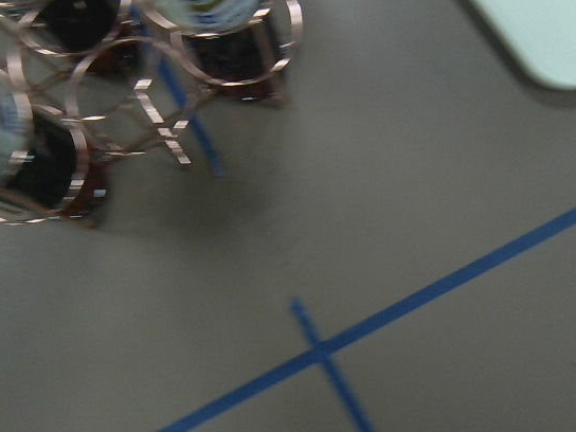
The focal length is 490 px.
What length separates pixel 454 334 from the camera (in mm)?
332

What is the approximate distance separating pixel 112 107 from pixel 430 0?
0.26 m

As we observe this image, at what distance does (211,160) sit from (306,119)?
3.13 inches

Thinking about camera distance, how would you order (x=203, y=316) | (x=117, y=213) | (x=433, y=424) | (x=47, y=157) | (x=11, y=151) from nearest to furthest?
1. (x=11, y=151)
2. (x=47, y=157)
3. (x=433, y=424)
4. (x=203, y=316)
5. (x=117, y=213)

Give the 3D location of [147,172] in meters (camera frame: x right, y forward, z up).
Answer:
(-0.109, 0.384, 0.034)

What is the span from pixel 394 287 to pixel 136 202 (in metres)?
0.20

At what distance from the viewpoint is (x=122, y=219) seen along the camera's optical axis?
14.92 inches

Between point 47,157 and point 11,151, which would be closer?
point 11,151

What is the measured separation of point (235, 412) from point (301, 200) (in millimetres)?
157

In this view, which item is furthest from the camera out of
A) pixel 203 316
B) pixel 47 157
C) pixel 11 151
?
pixel 203 316

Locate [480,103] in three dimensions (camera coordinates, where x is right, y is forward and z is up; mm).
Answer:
(141, 362, 83)

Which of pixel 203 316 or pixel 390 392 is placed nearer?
pixel 390 392

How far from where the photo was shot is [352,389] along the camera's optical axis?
1.095 feet

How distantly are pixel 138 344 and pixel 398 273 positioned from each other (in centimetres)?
19.5

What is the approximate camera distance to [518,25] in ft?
1.21

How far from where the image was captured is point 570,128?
351 millimetres

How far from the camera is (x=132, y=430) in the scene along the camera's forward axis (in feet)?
1.14

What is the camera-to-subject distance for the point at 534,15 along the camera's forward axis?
368mm

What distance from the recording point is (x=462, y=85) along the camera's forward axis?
36.7 centimetres

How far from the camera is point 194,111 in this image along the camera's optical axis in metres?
0.39

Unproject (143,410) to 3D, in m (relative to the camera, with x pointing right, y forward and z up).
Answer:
(-0.103, 0.349, -0.138)

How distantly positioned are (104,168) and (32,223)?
0.07 metres

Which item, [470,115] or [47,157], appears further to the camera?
[470,115]
